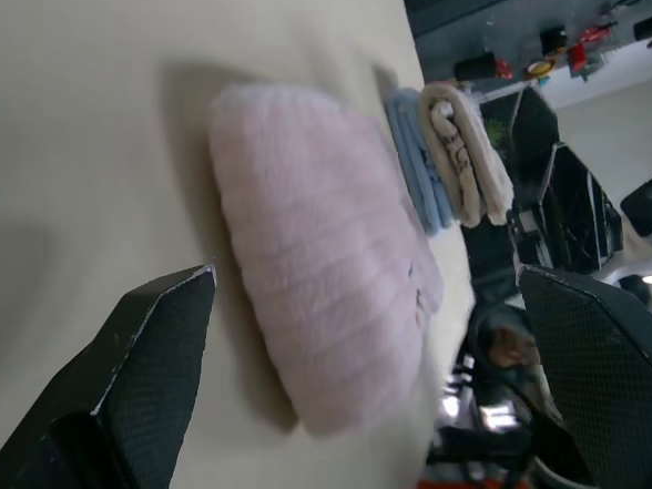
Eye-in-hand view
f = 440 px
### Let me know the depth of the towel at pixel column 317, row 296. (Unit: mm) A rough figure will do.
157 mm

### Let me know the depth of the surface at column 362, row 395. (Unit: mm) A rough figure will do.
157 mm

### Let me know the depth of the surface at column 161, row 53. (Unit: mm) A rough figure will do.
144 mm

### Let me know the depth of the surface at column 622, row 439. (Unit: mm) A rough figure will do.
67 mm

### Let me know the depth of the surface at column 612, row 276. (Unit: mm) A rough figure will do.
263 mm

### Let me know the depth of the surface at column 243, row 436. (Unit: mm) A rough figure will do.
142 mm

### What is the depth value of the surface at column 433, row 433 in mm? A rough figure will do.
347 mm

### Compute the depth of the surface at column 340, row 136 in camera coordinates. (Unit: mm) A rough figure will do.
183 mm

